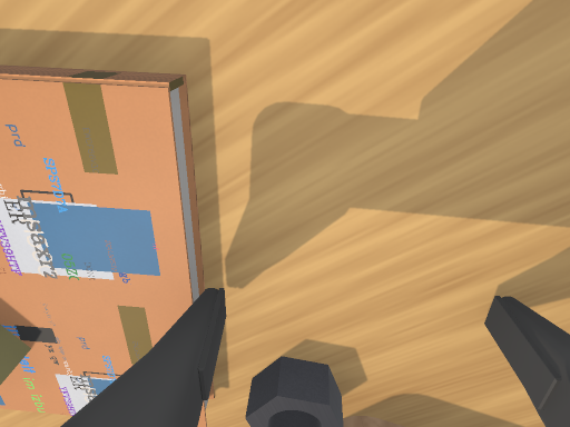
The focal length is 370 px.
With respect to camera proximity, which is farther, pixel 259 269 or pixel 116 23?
pixel 259 269

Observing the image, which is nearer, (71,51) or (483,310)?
(71,51)

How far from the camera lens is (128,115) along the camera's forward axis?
3.37 inches

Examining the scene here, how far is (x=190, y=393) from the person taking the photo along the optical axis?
83 mm

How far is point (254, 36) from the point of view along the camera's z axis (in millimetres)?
88

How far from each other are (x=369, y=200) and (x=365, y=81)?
33mm

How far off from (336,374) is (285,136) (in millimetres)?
97

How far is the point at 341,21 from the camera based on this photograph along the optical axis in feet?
0.279

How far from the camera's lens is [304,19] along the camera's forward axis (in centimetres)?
8.5

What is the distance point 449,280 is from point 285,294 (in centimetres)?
5.4

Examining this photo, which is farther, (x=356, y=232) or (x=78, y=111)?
(x=356, y=232)

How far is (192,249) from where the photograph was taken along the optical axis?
4.55 inches

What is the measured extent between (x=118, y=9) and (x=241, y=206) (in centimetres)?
5.8

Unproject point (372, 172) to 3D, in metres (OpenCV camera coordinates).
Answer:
(0.024, -0.011, 0.102)

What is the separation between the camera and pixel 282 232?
114 millimetres

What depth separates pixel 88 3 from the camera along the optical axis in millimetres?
87

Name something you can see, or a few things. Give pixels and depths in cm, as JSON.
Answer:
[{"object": "nut", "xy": [294, 393], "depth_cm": 12.8}]

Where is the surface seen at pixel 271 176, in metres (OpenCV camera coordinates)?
(-0.004, -0.011, 0.105)
